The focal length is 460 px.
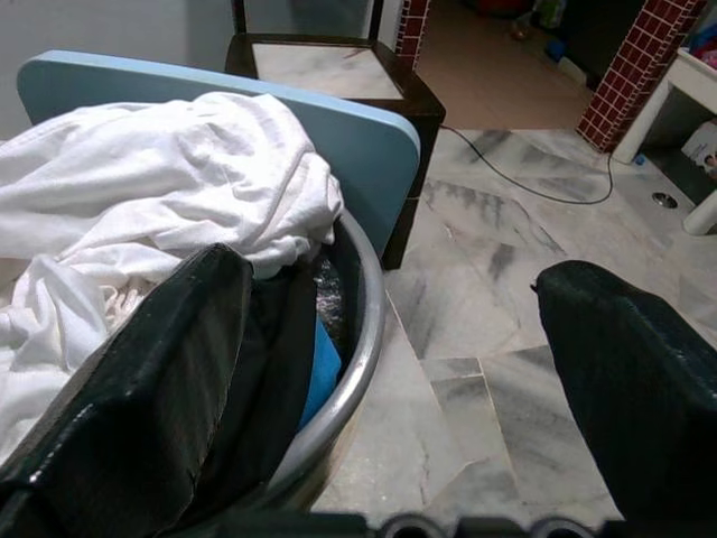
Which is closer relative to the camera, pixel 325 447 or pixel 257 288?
pixel 325 447

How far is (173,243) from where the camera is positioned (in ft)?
0.94

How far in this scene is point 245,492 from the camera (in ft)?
0.72

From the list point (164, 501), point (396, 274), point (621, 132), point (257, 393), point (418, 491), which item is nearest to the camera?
point (164, 501)

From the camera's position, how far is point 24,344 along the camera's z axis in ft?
0.63

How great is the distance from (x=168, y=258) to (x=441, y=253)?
996mm

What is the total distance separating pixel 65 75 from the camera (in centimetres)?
41.0

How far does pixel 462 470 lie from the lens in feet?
2.77

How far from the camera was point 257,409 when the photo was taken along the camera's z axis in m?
0.24

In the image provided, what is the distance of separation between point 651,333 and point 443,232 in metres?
1.23

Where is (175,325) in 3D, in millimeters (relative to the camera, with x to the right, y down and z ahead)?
(-27, 9, 65)

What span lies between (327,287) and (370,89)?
0.67m

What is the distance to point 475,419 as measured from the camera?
914mm

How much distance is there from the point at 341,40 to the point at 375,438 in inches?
35.41

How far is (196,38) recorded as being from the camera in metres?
1.11

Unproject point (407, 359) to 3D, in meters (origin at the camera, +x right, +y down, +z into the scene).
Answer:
(0.102, 0.208, 0.987)

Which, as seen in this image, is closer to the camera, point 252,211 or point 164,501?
point 164,501

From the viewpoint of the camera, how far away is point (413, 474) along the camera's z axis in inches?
32.71

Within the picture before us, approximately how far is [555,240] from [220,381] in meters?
1.38

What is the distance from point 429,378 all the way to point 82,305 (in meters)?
0.83

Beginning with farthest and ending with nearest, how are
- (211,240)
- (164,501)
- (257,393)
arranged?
(211,240), (257,393), (164,501)

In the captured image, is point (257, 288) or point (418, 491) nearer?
point (257, 288)

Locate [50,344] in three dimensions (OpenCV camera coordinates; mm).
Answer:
(-136, 35, 194)
